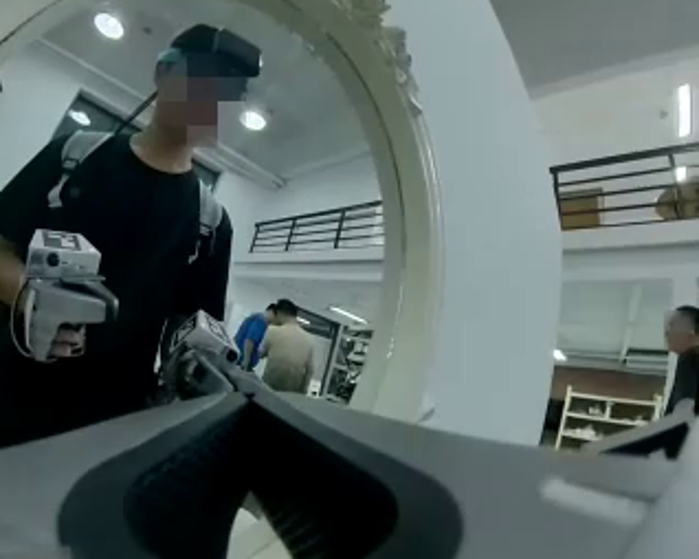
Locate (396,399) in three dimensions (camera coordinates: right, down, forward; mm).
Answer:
(56, 133, 384)

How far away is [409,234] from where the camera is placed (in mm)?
402

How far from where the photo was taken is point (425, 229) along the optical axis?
0.394 metres

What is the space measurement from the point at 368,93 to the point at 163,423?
0.387m

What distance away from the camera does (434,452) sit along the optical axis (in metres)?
0.080

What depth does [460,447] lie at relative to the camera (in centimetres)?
8.2

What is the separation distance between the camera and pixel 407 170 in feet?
1.277

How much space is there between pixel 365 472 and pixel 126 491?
0.161 feet

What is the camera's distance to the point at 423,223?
1.294 ft

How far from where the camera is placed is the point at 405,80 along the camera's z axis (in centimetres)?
35.1

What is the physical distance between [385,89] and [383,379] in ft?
1.066

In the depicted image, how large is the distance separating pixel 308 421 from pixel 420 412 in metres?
0.335

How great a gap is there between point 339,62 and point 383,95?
64 mm

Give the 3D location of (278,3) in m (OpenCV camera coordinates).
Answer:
(-0.053, -0.279, 0.264)

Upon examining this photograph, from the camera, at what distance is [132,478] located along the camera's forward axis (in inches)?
2.15

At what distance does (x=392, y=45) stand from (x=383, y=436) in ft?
1.255

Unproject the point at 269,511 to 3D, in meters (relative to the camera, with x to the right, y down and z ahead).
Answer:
(-0.022, 0.079, 0.102)

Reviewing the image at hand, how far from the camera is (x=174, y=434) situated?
0.248 ft
